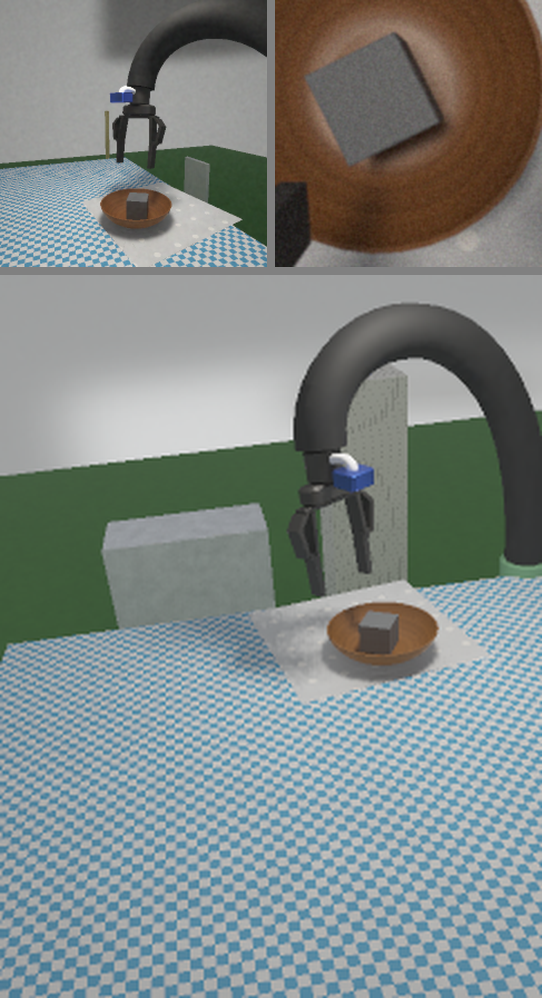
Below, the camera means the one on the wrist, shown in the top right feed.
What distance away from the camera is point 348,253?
0.29 m

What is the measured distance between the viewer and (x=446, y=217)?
0.25m

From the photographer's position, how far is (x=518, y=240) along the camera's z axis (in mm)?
276

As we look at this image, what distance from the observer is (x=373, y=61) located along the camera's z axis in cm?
22.5

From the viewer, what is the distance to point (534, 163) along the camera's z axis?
0.27 m
